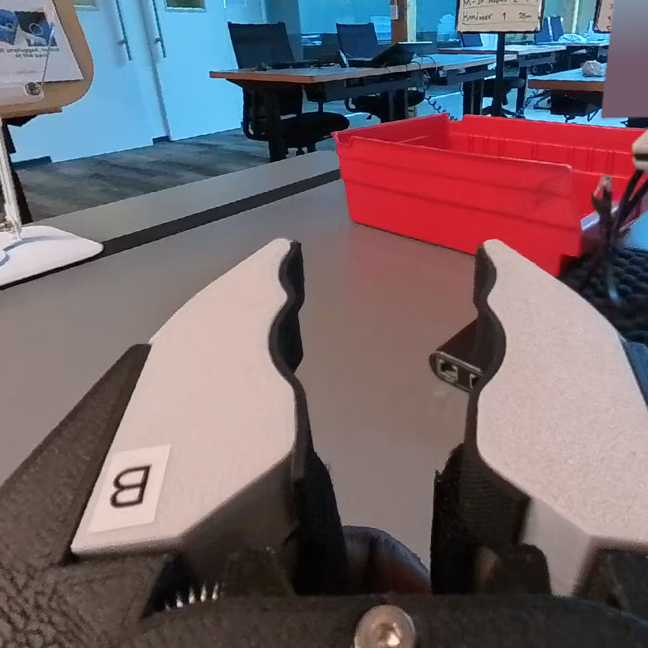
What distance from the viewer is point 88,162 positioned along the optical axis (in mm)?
4612

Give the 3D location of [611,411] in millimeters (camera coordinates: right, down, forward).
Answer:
(44, 13, 74)

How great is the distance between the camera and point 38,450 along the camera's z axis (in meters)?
0.08

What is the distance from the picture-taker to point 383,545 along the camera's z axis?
0.22 metres

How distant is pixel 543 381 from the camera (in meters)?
0.08

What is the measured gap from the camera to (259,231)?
0.60 meters

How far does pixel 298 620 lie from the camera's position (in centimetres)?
5.4

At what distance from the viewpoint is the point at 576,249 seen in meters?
0.40

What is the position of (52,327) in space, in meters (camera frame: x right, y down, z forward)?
(-0.204, 0.000, 0.434)

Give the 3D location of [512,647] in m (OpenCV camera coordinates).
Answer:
(0.018, 0.030, 0.049)

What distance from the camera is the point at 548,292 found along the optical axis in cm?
9.9

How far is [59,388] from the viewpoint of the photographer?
35.8 cm

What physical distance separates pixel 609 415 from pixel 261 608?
0.05 meters
